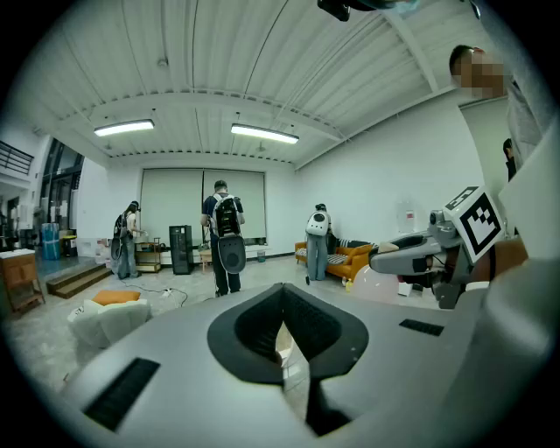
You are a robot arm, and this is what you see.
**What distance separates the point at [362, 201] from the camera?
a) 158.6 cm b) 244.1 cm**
b

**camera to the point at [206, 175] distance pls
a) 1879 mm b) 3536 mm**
b

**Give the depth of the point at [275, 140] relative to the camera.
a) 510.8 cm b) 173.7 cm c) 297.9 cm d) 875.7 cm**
c

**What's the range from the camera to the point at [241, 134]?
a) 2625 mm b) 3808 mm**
a

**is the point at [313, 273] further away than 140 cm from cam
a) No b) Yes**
b

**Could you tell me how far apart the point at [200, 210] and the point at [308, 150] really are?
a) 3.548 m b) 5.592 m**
a

